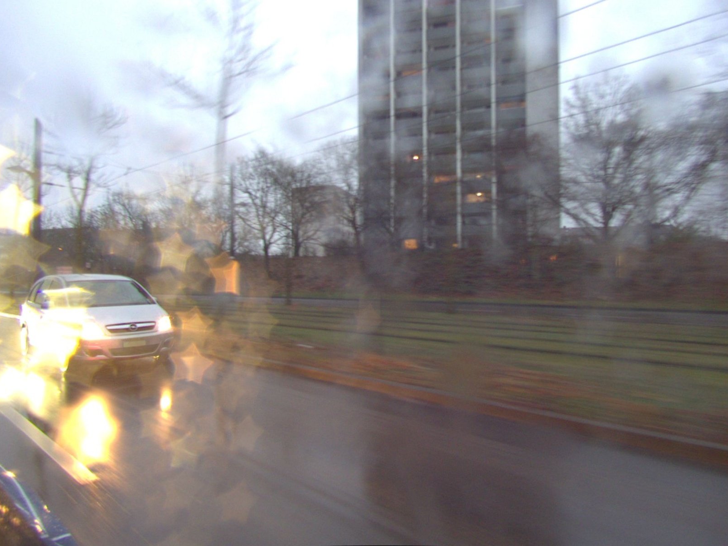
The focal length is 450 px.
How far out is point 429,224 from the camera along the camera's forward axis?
37730 mm

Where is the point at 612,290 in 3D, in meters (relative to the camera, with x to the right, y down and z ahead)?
(12.93, 0.91, 23.01)

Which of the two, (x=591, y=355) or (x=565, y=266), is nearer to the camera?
(x=591, y=355)

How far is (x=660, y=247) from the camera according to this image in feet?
81.4

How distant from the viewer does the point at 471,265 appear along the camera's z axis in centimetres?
3171

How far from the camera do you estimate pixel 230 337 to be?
10.5 meters

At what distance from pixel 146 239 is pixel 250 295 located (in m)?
27.1

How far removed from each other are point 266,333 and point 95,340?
3917mm

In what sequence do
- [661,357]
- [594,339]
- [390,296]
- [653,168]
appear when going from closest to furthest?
1. [661,357]
2. [594,339]
3. [653,168]
4. [390,296]

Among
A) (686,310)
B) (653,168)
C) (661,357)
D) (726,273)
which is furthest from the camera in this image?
(653,168)

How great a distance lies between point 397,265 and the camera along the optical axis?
1434 inches

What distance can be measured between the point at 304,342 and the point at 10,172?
18.5 meters

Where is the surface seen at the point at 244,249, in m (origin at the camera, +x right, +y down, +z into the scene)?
(-15.18, -2.95, 58.56)

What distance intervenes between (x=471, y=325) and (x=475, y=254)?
2048cm

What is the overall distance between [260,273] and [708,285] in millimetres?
37664

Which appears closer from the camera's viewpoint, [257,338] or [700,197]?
[257,338]

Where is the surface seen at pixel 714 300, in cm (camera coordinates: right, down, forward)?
(1534, 120, 1917)

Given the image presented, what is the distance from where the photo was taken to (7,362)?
894 cm

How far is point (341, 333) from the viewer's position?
11.8m

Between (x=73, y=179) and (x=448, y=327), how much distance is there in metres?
16.0

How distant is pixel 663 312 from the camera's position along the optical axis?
1893cm

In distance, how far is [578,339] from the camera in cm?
975

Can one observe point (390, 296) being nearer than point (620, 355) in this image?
No
